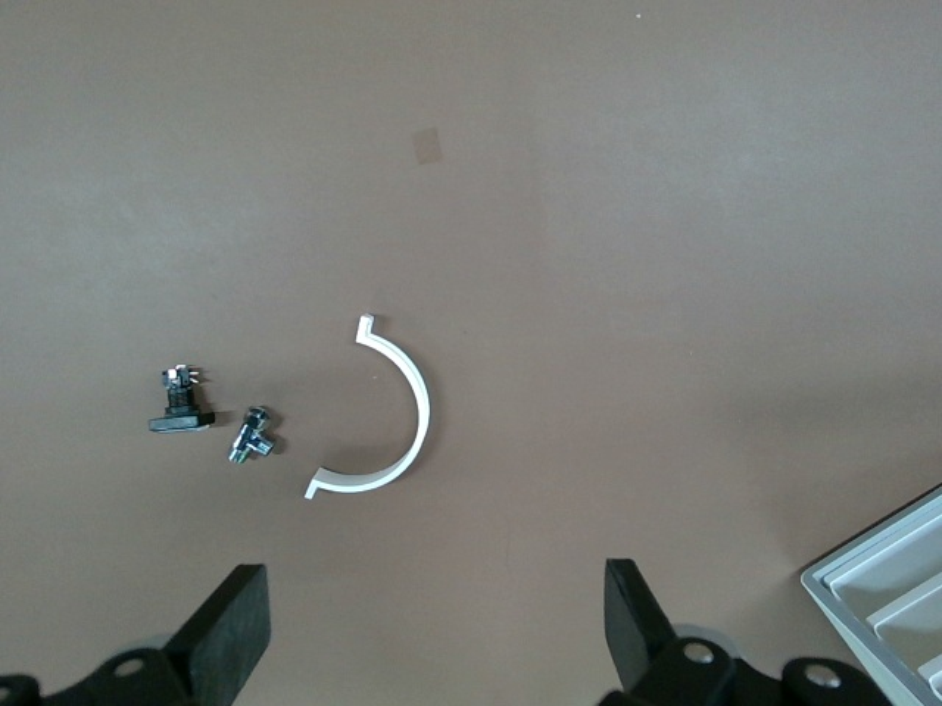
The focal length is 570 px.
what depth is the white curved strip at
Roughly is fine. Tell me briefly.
Approximately 57 cm.
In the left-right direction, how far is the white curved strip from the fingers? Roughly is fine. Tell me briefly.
14 cm left.
